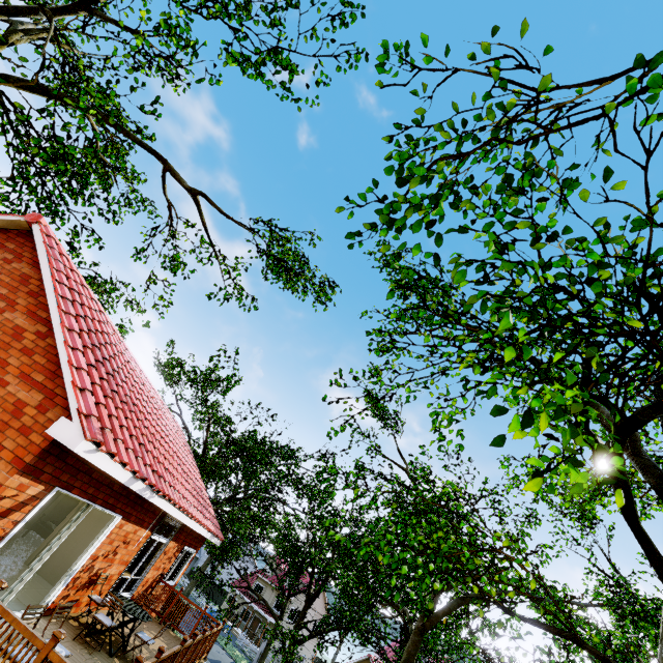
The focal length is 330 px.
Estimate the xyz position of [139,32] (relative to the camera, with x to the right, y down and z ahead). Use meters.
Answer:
(-4.00, -6.22, 6.90)

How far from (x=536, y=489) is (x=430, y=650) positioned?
24.1m

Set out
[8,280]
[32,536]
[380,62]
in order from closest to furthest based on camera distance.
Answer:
[380,62] < [8,280] < [32,536]

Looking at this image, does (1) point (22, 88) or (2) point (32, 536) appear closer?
(1) point (22, 88)

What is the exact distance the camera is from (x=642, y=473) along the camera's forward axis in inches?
200

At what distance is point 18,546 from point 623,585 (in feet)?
68.5

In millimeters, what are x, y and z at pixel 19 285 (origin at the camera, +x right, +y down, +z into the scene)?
(-6879, -1015, 7301)

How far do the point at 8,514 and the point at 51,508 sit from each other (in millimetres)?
9662

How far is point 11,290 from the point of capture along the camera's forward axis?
719 cm

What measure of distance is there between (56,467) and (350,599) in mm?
20070

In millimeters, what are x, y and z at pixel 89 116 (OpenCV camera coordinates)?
(-8095, -7194, 11094)

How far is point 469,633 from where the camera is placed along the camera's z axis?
1524cm

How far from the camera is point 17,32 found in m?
10.0

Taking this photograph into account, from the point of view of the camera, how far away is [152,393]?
1317 cm

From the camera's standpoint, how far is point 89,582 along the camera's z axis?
26.9ft

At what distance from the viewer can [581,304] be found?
3.51 metres

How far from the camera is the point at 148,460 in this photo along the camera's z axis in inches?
311

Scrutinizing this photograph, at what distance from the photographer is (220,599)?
52406 mm

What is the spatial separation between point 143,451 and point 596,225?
9.35 metres

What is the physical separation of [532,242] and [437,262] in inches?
35.1

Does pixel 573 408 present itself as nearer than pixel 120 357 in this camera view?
Yes

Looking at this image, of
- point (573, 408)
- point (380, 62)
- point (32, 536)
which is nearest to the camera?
point (573, 408)

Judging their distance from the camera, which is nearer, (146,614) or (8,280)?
(8,280)
